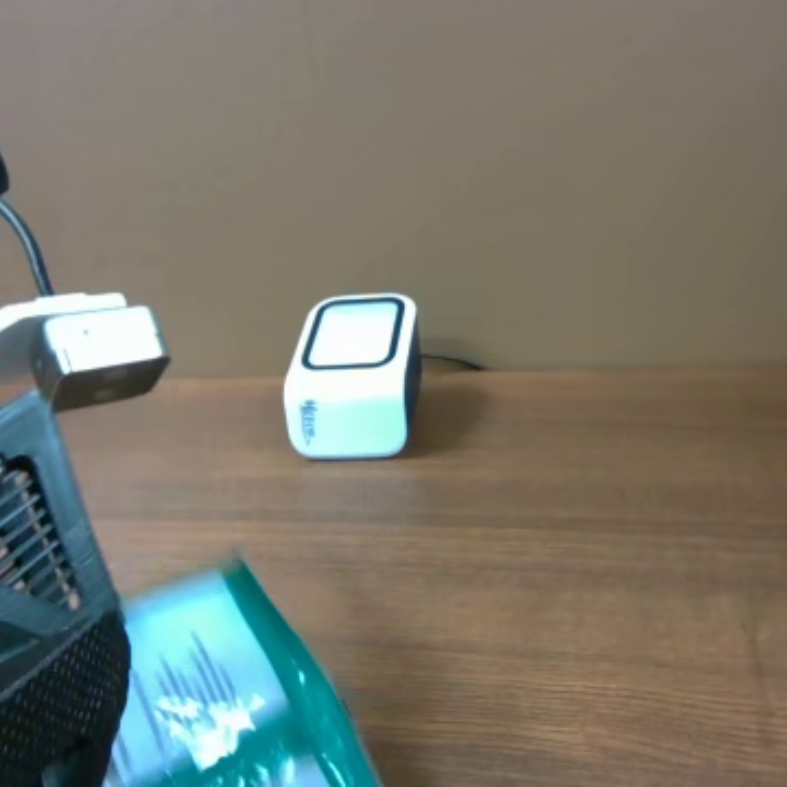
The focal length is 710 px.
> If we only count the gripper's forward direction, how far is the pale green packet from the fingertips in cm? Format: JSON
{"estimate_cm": 9.9}
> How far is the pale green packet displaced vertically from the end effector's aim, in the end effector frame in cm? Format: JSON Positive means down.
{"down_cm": 13.0}
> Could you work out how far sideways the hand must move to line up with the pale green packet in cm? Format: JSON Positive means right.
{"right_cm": -7.9}
